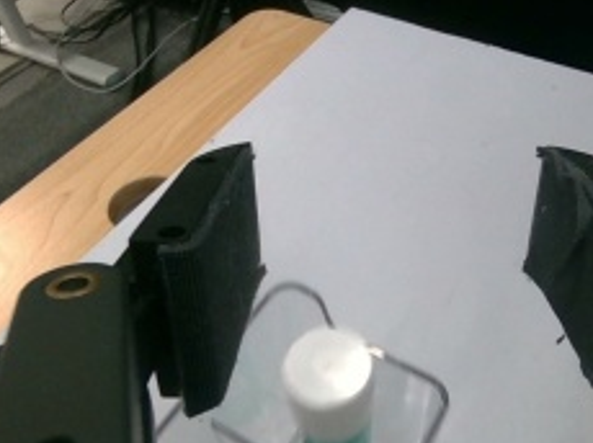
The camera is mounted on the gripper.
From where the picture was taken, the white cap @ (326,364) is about 158 millimeters away.
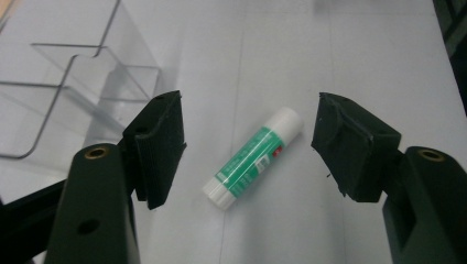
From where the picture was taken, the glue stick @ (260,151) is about 183 millimeters away.
